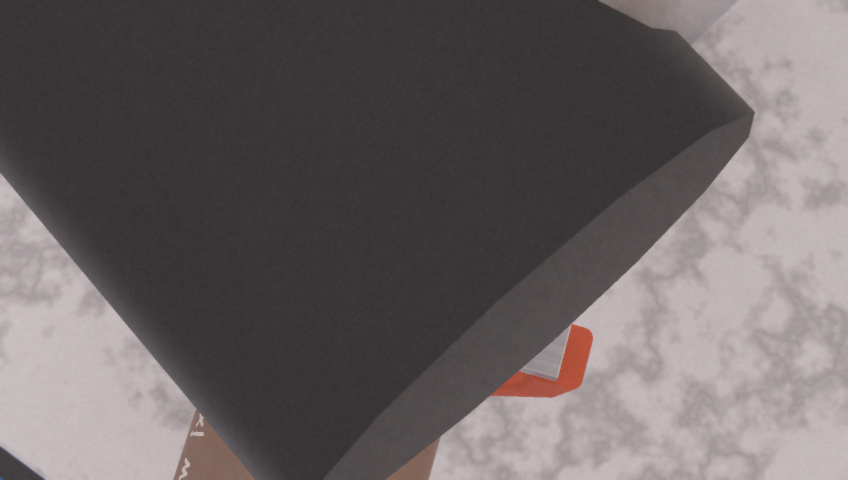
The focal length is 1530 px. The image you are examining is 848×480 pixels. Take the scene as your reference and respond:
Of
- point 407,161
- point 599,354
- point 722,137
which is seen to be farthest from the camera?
point 599,354

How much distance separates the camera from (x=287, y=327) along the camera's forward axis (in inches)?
8.12

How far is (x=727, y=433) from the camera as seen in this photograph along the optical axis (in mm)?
645

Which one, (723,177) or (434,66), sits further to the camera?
(723,177)

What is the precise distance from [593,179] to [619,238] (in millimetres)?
37

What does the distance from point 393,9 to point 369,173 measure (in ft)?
0.076

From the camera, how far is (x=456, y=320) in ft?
0.647

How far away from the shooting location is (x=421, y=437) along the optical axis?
0.854ft

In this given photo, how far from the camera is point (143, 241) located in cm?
21.8

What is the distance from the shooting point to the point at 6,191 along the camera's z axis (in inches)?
26.47

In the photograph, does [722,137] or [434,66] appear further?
[722,137]

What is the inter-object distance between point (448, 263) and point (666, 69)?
4.6 centimetres

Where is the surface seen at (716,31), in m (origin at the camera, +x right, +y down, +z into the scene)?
(0.132, -0.094, 0.691)

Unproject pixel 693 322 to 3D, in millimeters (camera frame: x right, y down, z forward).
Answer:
(116, 36, 657)

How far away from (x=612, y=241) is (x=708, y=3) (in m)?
0.039

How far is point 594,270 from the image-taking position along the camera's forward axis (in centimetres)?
24.6

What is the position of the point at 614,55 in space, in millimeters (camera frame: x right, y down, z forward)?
(27, -26, 213)

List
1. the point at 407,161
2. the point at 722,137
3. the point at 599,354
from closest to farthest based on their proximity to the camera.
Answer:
1. the point at 407,161
2. the point at 722,137
3. the point at 599,354

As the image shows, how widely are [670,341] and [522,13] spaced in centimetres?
45.9

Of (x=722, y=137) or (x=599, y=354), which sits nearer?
(x=722, y=137)

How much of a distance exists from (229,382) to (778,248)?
1.586 feet

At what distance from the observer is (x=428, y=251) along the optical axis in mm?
198

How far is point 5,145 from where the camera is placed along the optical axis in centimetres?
23.5
